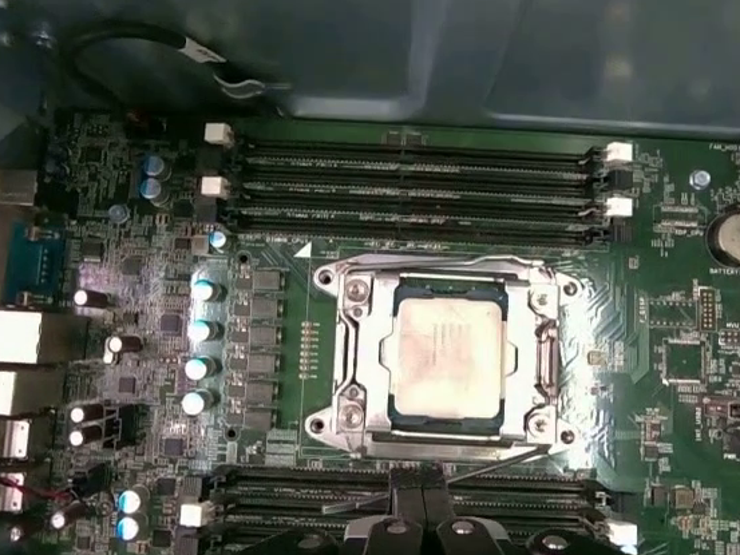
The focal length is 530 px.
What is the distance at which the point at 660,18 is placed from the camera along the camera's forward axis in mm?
138

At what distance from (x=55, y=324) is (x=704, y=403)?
23.9 cm

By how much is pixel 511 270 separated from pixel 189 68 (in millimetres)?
134

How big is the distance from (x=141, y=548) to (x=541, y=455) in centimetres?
15.1

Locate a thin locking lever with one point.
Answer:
(430, 468)

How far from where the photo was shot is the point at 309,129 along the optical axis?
0.210 meters

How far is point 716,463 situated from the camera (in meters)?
0.195

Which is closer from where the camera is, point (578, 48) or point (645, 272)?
point (578, 48)

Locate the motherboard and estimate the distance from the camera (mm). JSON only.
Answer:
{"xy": [711, 360], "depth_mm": 199}

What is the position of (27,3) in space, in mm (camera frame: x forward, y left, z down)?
(146, 92, -74)

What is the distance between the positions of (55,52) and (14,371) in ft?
0.336

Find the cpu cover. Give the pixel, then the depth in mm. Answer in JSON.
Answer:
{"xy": [546, 360], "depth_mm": 194}

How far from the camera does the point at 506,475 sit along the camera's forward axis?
7.61 inches

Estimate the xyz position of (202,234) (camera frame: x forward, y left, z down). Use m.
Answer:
(0.207, 0.064, -0.016)

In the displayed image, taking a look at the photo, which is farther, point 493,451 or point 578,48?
point 493,451

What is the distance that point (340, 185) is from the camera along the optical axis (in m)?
0.206

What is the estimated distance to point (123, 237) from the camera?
207 mm

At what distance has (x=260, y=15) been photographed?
152 millimetres

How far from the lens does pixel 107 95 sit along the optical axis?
0.184 metres
